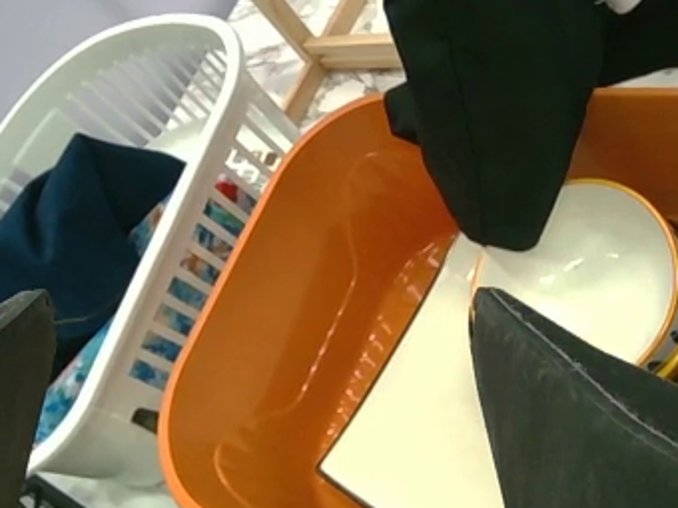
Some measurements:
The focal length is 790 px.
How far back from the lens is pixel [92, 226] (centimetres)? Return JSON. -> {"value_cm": 57.3}
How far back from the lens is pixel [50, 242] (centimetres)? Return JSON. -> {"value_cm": 54.8}
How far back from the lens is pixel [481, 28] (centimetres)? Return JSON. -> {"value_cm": 34.3}
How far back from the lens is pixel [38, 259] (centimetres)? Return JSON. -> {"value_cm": 54.6}
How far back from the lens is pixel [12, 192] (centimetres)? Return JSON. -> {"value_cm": 77.8}
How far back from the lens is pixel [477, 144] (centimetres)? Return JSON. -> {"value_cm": 38.3}
